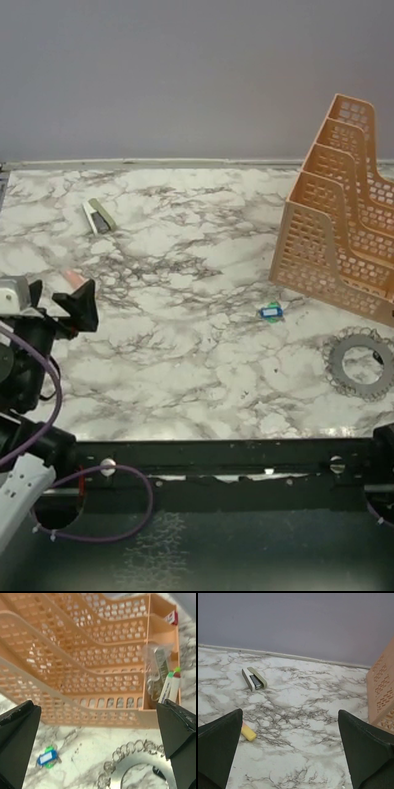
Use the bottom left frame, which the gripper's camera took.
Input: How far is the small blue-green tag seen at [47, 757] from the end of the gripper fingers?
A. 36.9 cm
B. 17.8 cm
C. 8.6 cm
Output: A
